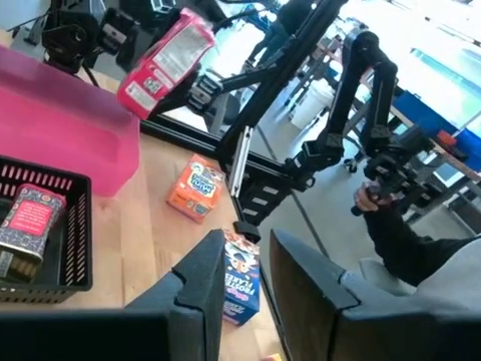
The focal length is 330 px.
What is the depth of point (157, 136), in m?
0.654
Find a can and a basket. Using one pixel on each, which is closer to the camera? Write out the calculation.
Can: at (10, 260), depth: about 28.0 cm
Basket: at (64, 276), depth: about 33.9 cm
Depths: 28.0 < 33.9
Closer: can
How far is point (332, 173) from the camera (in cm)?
390.3
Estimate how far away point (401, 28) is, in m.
4.514
